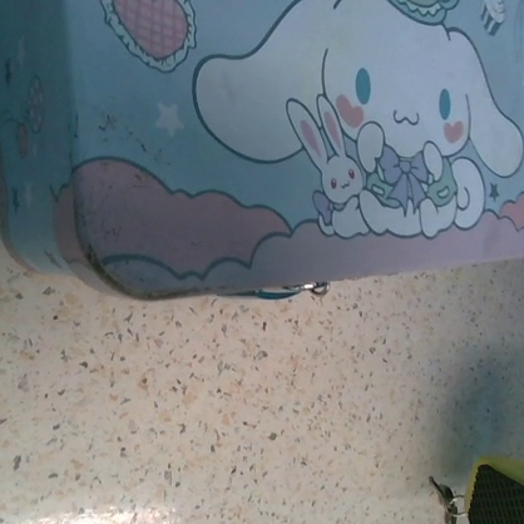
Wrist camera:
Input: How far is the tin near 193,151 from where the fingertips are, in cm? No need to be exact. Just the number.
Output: 6
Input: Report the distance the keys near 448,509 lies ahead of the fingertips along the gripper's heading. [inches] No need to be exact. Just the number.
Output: 5
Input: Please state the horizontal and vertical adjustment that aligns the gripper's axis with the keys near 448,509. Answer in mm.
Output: 135 right, 173 down
